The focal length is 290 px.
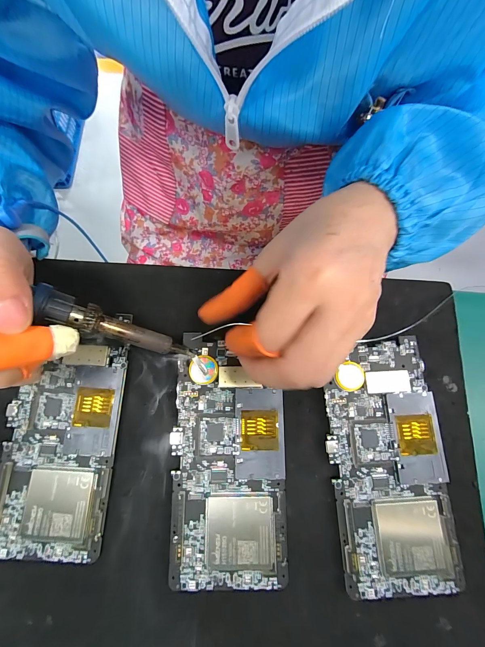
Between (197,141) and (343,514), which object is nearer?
(343,514)

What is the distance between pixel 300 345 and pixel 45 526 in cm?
19.2

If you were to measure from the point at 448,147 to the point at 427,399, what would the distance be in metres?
0.159

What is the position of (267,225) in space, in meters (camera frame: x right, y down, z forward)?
(0.029, -0.112, 0.326)

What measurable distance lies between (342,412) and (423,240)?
12.3cm

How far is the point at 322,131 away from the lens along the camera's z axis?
0.672ft

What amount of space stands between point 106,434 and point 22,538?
0.076 metres

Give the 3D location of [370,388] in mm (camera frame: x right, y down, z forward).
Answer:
(88, 45, 197)

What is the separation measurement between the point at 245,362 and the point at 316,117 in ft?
0.578

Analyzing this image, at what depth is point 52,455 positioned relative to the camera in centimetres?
18.8

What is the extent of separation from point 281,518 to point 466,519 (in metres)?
0.117

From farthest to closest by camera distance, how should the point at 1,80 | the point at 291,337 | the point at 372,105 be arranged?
the point at 1,80 → the point at 372,105 → the point at 291,337

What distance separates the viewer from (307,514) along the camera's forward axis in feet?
0.602

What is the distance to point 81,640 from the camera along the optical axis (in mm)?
167

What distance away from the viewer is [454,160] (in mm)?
173

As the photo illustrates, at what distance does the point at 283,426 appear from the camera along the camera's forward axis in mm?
189

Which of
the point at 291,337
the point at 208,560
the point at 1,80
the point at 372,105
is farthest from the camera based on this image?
the point at 1,80

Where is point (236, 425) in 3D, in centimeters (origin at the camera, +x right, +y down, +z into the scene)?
(-0.4, 6.8, 19.2)

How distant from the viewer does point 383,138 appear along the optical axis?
0.560 ft

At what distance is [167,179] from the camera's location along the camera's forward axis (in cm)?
33.1

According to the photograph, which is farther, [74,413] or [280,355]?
[74,413]

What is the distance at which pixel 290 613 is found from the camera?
0.560ft
